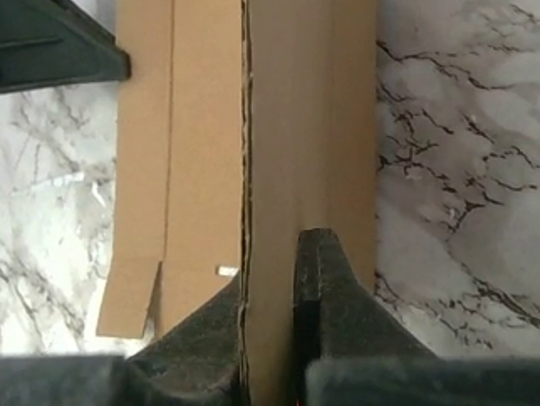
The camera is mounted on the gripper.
**Is it the spot at pixel column 321, row 331 or the spot at pixel column 202, row 123 that's closer to the camera?**
The spot at pixel column 321, row 331.

**Is it the spot at pixel column 116, row 71 or the spot at pixel column 368, row 319 that's closer to the camera?**
The spot at pixel column 368, row 319.

**Camera-to-spot at pixel column 228, row 24 range, in metres?**
0.312 m.

**Please report the distance between the lens and the spot at pixel column 123, row 47. I need it in metres.**
0.344 m.

**Find the depth of the spot at pixel column 20, row 22. I need it in metres.**
0.335 m.

